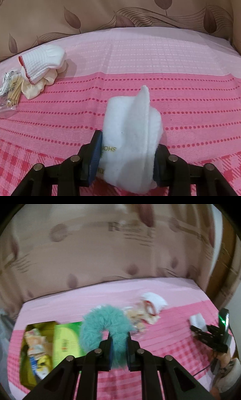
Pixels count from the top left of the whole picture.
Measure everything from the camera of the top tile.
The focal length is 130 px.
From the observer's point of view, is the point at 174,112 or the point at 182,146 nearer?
the point at 182,146

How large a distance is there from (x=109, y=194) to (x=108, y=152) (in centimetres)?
4.1

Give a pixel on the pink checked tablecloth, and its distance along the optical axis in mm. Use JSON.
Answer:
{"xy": [217, 126], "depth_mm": 115}

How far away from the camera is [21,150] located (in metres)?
0.121

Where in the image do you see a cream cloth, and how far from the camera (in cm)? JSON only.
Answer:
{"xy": [35, 87], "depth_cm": 18.0}

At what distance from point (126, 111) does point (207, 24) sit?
1.290 feet

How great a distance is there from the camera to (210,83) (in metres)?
0.162

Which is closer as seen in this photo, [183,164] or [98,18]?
[183,164]

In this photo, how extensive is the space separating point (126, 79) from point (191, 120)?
0.343ft

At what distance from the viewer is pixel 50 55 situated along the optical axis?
0.181 m

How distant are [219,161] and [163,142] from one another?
6.8cm

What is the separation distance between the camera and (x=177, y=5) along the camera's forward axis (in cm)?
26.2

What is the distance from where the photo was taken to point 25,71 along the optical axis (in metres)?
0.170

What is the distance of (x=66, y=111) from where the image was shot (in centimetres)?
15.7

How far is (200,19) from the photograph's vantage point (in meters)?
0.272

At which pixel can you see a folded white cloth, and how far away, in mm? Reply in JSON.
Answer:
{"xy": [132, 137], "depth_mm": 90}

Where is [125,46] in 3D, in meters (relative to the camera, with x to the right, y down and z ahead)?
(0.011, -0.107, 0.252)

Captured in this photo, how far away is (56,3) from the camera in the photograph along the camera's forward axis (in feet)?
0.867

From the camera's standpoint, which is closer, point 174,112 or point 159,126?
point 159,126

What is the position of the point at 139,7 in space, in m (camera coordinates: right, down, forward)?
(0.050, -0.247, 0.284)
